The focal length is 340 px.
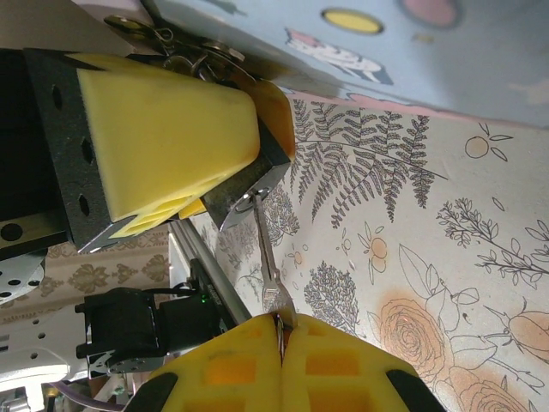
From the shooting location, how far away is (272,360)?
0.222 ft

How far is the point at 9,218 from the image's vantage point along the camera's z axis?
110mm

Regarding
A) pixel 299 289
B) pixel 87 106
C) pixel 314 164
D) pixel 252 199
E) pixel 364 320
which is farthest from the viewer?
pixel 299 289

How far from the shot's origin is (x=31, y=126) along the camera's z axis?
106 mm

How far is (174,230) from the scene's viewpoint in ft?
2.118

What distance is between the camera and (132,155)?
0.243ft

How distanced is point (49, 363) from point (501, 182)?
39.8cm

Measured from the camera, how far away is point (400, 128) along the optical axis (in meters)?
0.149

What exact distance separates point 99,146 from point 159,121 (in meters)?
0.015

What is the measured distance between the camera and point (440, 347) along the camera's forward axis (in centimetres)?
14.0

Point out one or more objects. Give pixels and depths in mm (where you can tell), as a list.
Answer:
- table (446, 257): 134 mm
- thin silvery key (266, 257)
- pale-blue tin (446, 60)

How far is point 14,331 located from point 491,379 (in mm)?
409

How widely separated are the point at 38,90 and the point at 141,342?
320mm

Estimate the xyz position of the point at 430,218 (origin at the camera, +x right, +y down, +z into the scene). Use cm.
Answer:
(6.4, 0.5, 14.0)

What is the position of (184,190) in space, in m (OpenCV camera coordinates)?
(-0.021, -0.004, 0.077)

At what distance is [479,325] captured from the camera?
0.409 feet

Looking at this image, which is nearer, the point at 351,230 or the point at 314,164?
the point at 351,230

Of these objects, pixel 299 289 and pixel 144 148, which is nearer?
pixel 144 148
